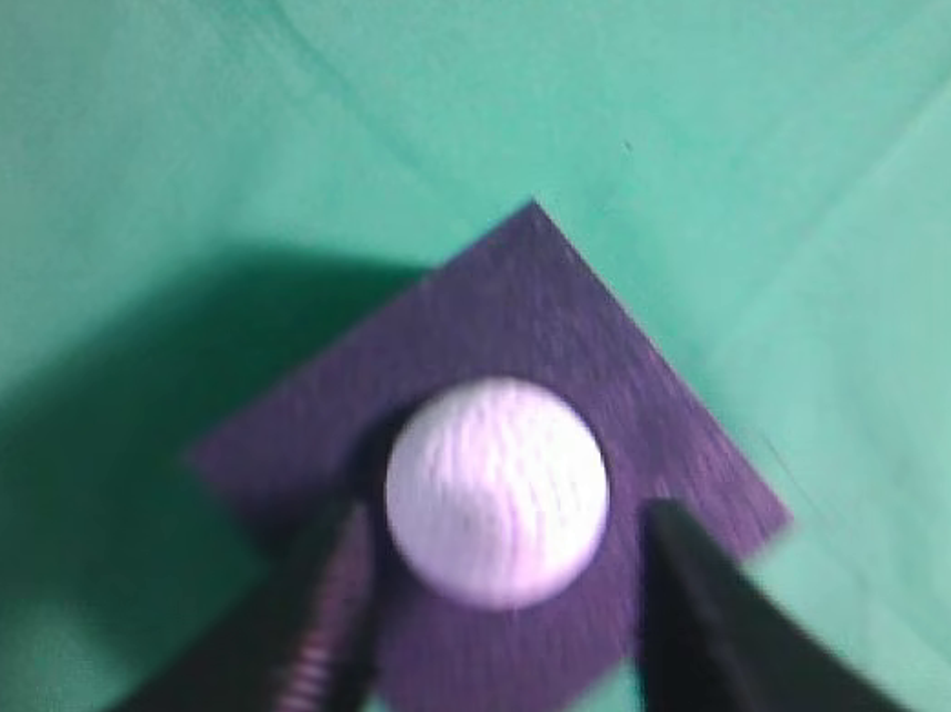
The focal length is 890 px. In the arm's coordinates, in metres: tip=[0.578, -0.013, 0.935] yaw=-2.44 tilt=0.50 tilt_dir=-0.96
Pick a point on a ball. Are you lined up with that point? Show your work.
Ball: at (495, 486)
Where the gripper would land: (488, 471)
Gap right in the image ≈ 0.001 m
Gap up in the image ≈ -0.002 m
Image right, in the arm's axes = (cos(yaw), sin(yaw)) = (cos(-2.44), sin(-2.44)) = (-0.764, -0.645)
Image up, in the arm's axes = (-sin(yaw), cos(yaw)) = (0.645, -0.764)
Move = gap right × image right + gap up × image up = 0.001 × (-0.764, -0.645) + (-0.002) × (0.645, -0.764) = (-0.002, 0.001) m
New position = tip + move = (0.578, -0.013) + (-0.002, 0.001) = (0.576, -0.012) m
Distance to move = √((-0.002)² + 0.001²) = 0.002 m
Lined up (within 0.02 m)? 0.002 < 0.02, so yes
